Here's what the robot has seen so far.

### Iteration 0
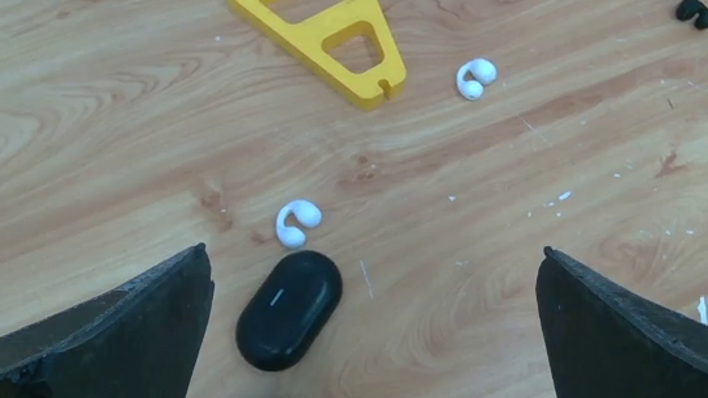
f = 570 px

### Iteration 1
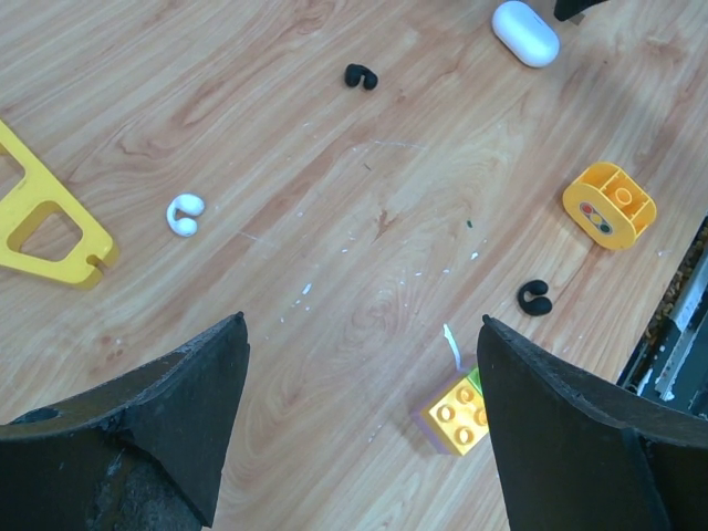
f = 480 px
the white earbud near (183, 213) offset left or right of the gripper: Left: 0.120 m

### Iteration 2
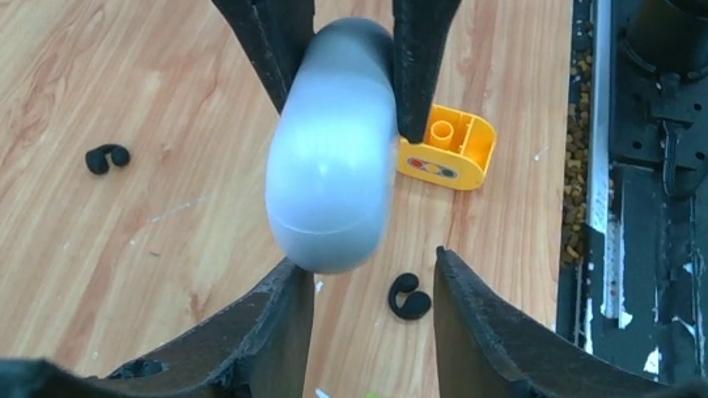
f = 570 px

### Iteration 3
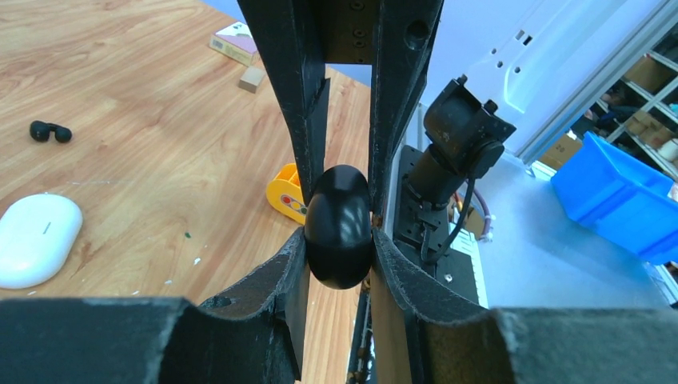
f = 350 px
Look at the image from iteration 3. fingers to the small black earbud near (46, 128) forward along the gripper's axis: 0.136 m
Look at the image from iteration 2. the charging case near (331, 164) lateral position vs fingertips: Left: 0.007 m
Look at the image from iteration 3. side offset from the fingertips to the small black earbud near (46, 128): Left: 0.242 m
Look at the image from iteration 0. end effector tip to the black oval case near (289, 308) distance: 0.151 m
